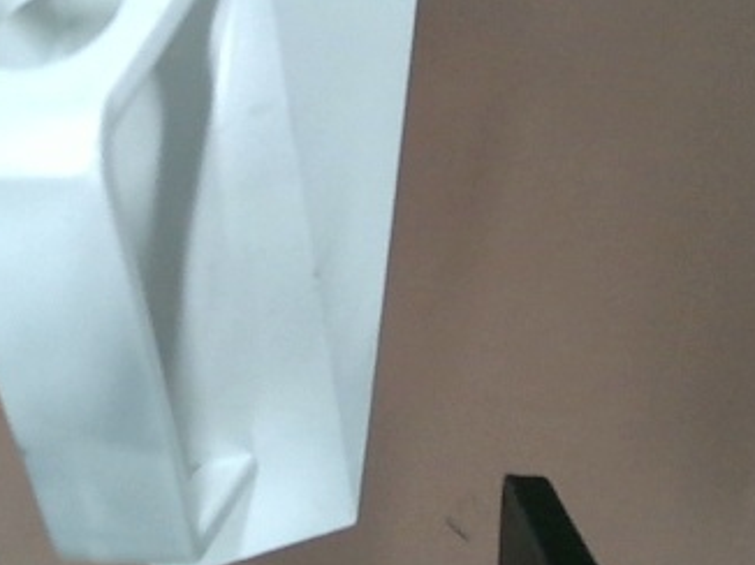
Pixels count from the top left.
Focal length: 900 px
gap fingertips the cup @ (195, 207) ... 0.086 m.
